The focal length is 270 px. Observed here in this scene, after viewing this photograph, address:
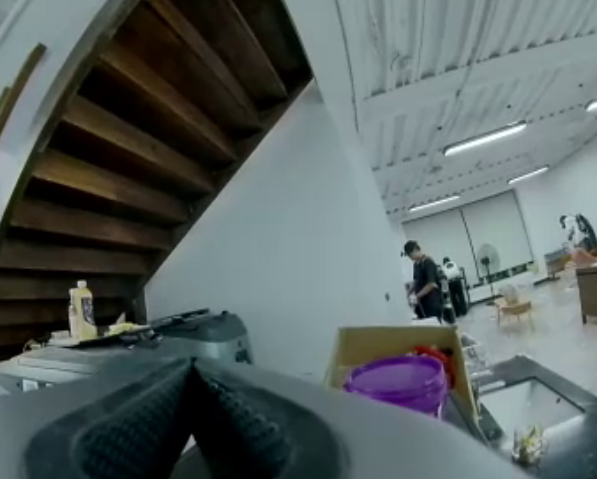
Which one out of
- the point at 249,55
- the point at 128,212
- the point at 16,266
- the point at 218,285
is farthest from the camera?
the point at 218,285

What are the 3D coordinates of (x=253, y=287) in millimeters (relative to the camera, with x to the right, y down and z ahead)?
(-285, 316, 1744)

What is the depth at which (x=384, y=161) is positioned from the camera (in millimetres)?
4035

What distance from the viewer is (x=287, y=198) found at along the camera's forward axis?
5.848 feet

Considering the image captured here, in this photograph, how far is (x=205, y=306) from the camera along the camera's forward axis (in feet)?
5.854

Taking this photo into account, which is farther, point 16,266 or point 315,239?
point 315,239

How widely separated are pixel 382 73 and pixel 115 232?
2.427 metres

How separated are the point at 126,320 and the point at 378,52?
9.875 ft

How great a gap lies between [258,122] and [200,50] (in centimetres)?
73.1

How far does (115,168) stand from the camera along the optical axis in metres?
1.163

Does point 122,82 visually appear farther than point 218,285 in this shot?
No

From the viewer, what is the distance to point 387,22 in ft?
5.242

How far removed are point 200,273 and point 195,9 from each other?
1618 millimetres

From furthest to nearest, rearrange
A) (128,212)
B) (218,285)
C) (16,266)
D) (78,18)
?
(218,285)
(128,212)
(16,266)
(78,18)

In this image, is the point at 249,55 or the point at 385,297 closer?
the point at 249,55

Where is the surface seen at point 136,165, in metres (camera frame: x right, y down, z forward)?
(-0.841, -0.409, 1.209)

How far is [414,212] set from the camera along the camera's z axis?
5.502 meters

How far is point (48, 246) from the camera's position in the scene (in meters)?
1.078

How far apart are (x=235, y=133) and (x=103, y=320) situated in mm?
1848

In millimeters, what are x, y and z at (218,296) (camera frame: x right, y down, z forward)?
(-540, 401, 1779)

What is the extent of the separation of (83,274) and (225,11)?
6.141 feet

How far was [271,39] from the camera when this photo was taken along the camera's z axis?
4.603 ft

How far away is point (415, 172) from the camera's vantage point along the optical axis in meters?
4.379
